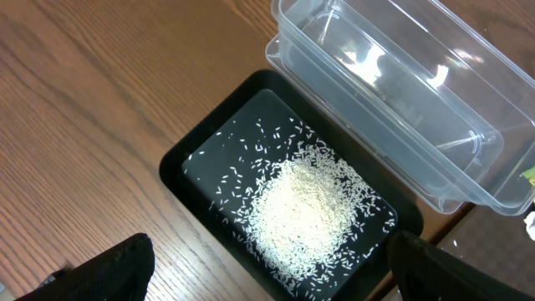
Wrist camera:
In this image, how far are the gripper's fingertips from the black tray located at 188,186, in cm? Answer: Around 26.1 centimetres.
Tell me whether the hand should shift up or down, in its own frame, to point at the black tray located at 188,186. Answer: Down.
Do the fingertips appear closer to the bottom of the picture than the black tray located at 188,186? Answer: Yes.
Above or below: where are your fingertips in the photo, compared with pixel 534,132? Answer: Below.
